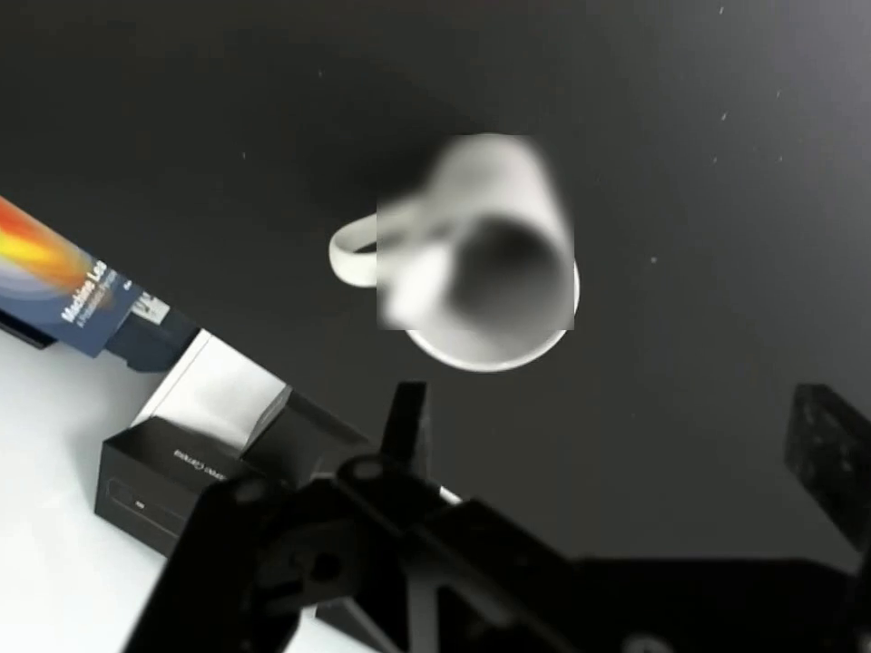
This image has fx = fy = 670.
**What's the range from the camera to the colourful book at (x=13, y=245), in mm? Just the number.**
684

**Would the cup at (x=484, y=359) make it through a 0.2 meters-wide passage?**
yes

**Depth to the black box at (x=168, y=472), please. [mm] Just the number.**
708

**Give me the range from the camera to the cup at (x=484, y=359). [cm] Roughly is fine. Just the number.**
33

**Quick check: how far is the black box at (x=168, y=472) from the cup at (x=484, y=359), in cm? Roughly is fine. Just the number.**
53

